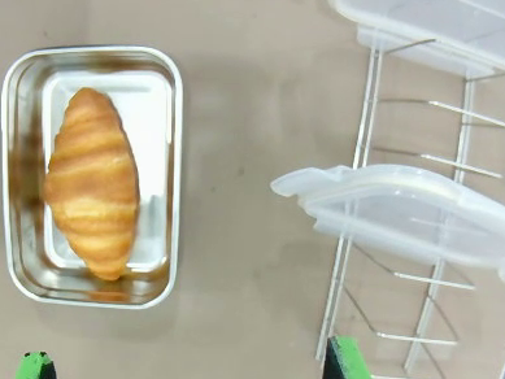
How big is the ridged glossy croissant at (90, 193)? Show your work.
Physical size ≈ 13.8 cm
Opposite edges: (90, 90), (90, 271)
Apparent size = 271 − 90 = 181 px
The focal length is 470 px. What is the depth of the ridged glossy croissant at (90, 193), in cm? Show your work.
Distance = focal length × physical size ÷ apparent size = 470 × 13.8 ÷ 181 = 35.8 cm
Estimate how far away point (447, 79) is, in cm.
32.9
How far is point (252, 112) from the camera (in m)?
0.352
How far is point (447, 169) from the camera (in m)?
0.348
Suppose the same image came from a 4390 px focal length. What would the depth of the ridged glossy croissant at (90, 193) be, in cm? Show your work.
Distance = focal length × physical size ÷ apparent size = 4390 × 13.8 ÷ 181 = 334.7 cm
